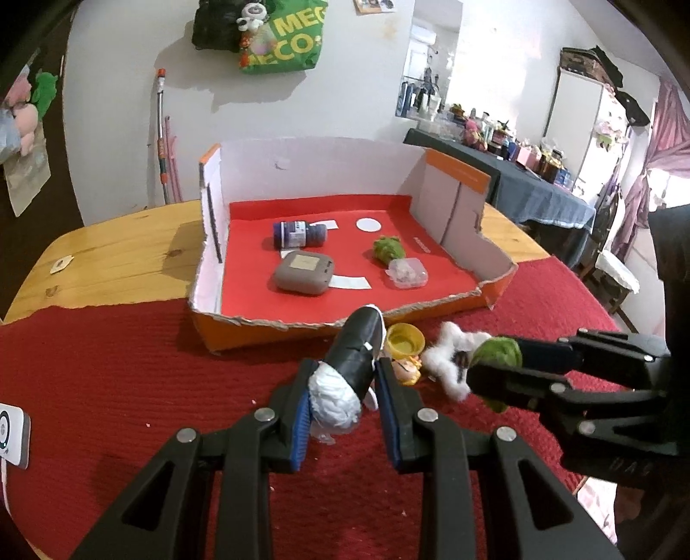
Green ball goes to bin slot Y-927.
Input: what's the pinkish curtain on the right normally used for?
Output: It's for blocking light and giving privacy at a window.
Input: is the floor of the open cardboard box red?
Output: Yes, it's red.
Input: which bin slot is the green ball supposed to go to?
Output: It should go to bin slot Y-927.
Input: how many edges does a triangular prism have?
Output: Nine edges.
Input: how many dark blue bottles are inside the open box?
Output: Just one.
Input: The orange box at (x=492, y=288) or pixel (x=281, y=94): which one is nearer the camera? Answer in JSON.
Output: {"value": "orange box at (x=492, y=288)"}
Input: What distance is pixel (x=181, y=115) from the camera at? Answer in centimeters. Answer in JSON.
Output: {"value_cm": 80}
